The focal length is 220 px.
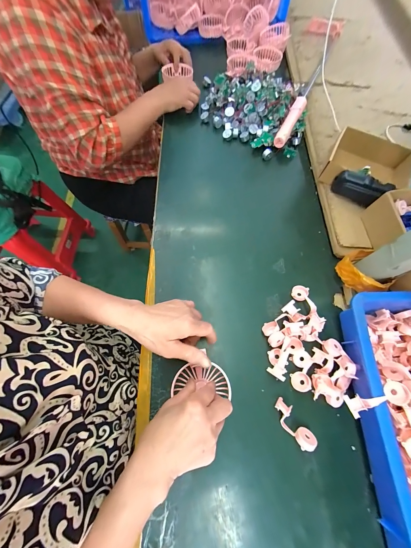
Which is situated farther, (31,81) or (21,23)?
(31,81)

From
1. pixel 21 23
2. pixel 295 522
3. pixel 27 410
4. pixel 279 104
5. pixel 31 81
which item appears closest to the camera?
pixel 27 410

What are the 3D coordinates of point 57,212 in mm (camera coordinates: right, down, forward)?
(-735, -306, 1097)

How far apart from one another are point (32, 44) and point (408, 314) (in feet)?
2.791

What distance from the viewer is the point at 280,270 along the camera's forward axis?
44.5 centimetres

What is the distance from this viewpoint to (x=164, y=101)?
566 millimetres

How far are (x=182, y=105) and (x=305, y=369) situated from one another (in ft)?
2.212

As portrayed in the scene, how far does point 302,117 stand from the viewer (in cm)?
56.0

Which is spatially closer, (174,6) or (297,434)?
(297,434)

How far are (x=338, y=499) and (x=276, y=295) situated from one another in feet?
0.985

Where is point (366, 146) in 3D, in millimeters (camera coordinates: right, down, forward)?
(366, -290, 503)

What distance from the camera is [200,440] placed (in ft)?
0.851

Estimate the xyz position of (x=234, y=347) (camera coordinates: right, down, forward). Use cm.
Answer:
(5.1, 12.9, 38.7)

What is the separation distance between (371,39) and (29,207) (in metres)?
1.313

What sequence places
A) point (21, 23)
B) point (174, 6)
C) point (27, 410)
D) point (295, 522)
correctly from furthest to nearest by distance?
point (174, 6)
point (21, 23)
point (295, 522)
point (27, 410)

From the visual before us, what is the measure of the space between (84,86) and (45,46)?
0.267ft

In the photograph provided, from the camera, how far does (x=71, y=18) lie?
1.482 feet

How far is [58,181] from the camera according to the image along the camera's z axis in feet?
5.086

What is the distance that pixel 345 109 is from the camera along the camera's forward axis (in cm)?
58.9

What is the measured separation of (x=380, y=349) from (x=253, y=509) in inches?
11.79

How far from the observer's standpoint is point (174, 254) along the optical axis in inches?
18.15

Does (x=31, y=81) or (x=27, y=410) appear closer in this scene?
(x=27, y=410)

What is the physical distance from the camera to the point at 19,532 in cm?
17.9
